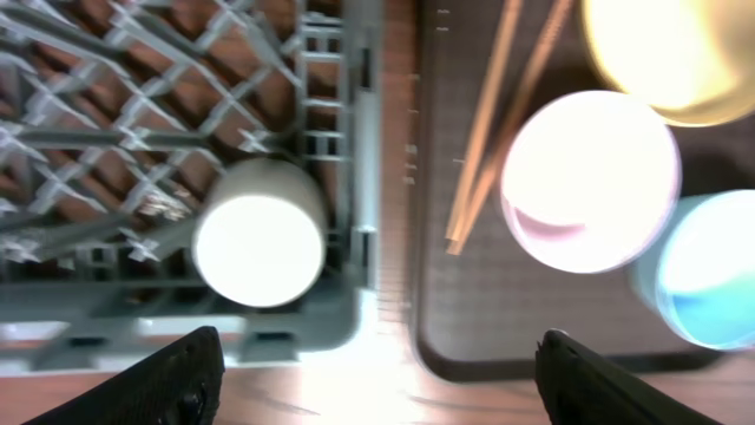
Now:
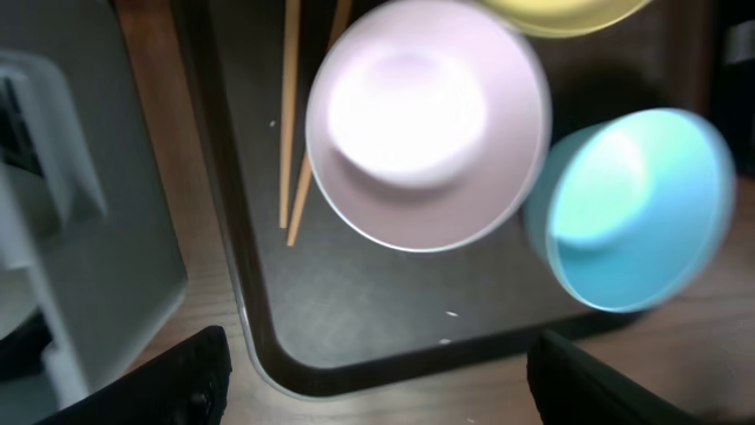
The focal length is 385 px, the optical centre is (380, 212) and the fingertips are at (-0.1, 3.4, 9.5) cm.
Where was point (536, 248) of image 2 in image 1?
[639, 291]
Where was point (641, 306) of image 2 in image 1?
[728, 346]
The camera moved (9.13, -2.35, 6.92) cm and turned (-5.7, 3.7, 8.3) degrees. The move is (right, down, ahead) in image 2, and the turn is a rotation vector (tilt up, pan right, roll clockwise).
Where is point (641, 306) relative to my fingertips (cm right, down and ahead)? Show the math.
Match in image 1: (728, 346)
Lens distortion: small
Without the rotation = (728, 346) rotated by (5.7, -3.7, -8.3) degrees = (690, 253)
Disparity in y = 253 - 306 = -53 px
Pixels from centre = 253 - 212 = 41 px
Depth = (focal length · move down - pixels from centre · move ahead) / disparity = (385 · (-2.35) - 41 · 6.92) / (-53) = (-904.75 - 283.72) / (-53) = -1188.47 / (-53) = 22.4 cm
Right of the camera ≈ 15.4 cm
Down from the camera ≈ 5.6 cm
From the fingertips = (right, down, depth) - fingertips = (15.4, 5.6, 22.4) - (-0.1, 3.4, 9.5) = (15.5, 2.2, 12.9) cm
Between the fingers? no
